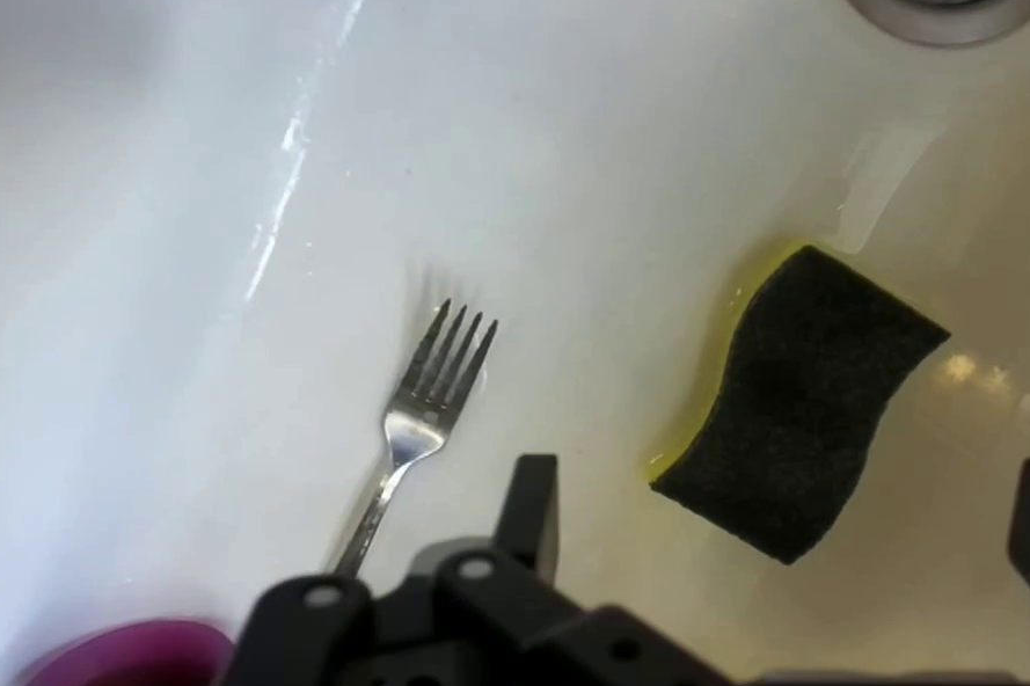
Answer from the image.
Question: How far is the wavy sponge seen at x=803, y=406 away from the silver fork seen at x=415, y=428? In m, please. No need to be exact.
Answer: 0.16 meters

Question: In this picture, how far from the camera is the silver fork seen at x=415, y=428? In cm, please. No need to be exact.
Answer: 34 centimeters

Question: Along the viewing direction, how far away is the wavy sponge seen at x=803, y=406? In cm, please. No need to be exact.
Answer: 34 centimeters

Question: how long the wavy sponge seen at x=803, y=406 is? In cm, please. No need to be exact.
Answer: 11 centimeters

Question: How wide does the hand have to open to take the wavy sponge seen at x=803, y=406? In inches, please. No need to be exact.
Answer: 3 inches

